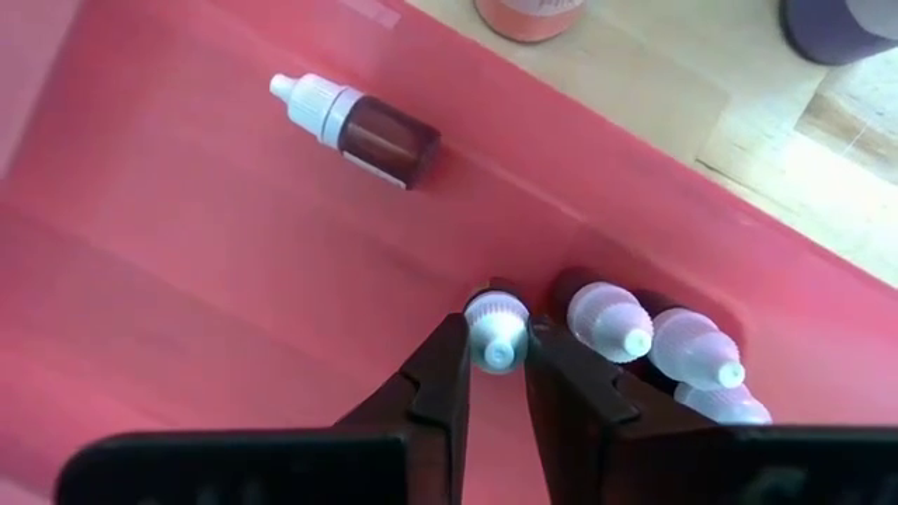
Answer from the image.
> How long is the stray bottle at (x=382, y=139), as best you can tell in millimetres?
About 50 millimetres.
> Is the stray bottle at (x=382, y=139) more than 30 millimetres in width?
No.
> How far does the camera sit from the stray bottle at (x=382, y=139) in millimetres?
About 124 millimetres.
